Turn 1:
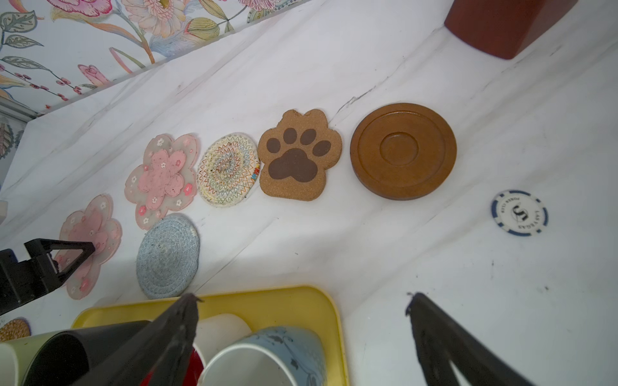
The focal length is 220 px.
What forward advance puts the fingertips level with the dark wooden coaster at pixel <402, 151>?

0.169 meters.

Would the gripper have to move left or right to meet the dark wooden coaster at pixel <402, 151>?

Right.

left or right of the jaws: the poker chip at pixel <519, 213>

Right.

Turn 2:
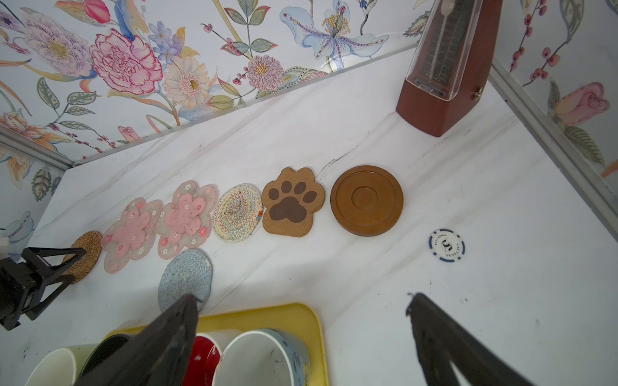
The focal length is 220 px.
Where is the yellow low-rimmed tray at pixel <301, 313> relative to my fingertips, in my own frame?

Right 0.003 meters, then down 0.195 meters, then forward 0.125 meters.

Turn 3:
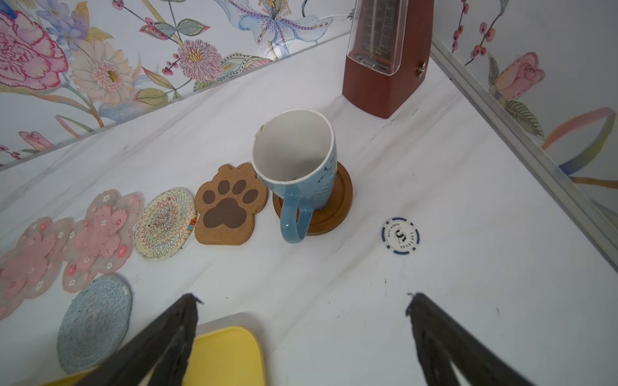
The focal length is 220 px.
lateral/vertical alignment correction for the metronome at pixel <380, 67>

Right 0.109 meters, then up 0.086 meters.

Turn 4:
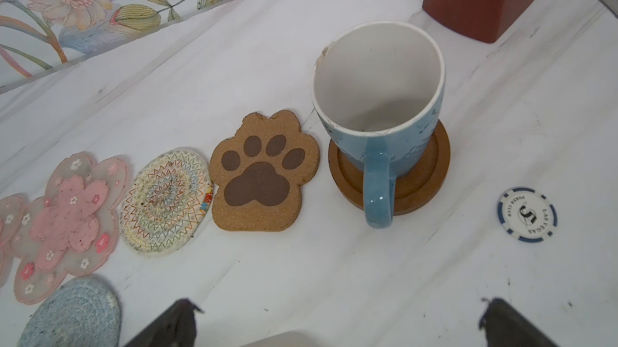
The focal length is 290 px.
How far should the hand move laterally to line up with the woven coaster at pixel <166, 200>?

Left 0.172 meters.

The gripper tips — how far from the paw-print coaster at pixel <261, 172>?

0.213 meters.

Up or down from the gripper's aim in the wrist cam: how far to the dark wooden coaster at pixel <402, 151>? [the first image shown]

Up 0.007 meters.

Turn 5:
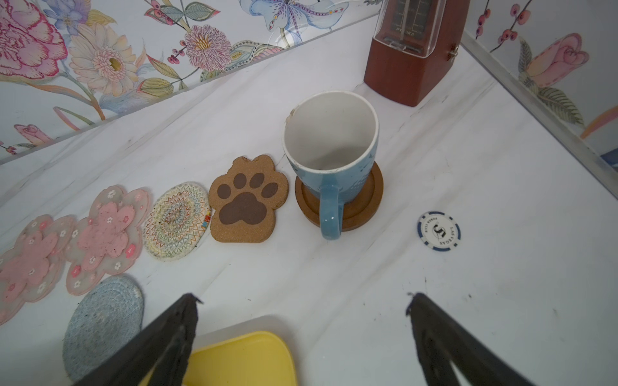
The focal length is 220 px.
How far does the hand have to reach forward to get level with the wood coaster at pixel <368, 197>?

0.158 meters.

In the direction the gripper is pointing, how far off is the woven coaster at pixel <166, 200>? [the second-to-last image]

0.188 meters.

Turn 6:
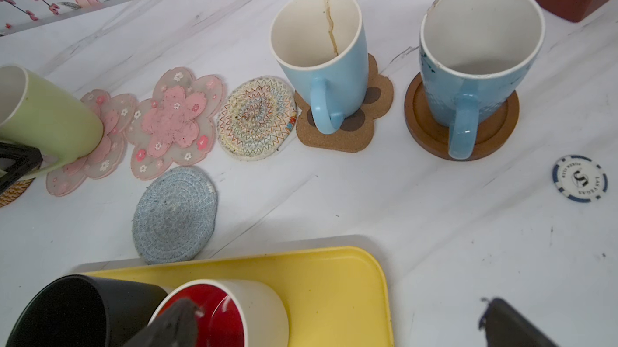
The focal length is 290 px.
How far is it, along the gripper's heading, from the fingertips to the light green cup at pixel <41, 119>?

0.252 meters.

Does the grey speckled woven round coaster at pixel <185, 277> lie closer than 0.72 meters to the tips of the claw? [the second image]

Yes.

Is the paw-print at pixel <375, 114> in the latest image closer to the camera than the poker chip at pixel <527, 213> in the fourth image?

No.

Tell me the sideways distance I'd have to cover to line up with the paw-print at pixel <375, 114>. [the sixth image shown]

Right 0.047 meters.

